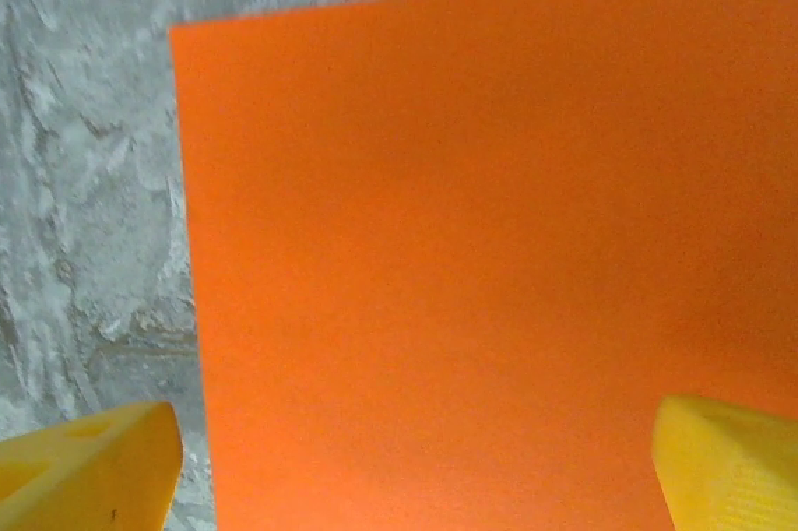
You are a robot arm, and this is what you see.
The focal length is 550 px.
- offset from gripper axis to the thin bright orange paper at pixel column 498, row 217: 2 cm to the right, 2 cm up.
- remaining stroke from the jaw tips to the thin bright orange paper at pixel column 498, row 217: 4 cm.
